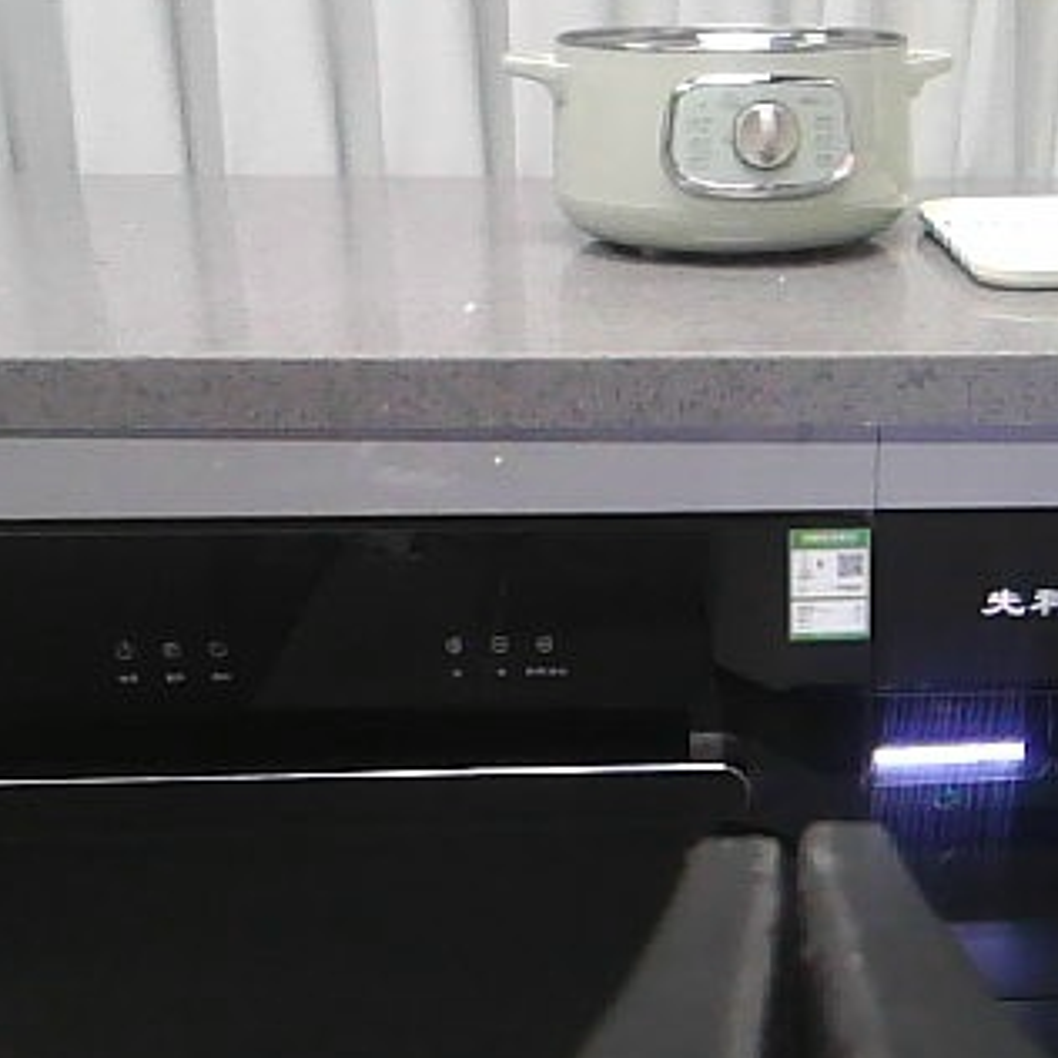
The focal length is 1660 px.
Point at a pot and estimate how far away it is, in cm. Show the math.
Pixel: (701, 135)
Opposite edges: (554, 138), (909, 138)
Size in pixels = 909 − 554 = 355 px
Actual size ≈ 23.2 cm
Distance from the camera = focal length × actual size ÷ size in pixels = 1660 × 23.2 ÷ 355 = 108.5 cm
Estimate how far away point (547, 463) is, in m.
0.87
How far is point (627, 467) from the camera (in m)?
0.88
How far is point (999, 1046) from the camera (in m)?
0.09
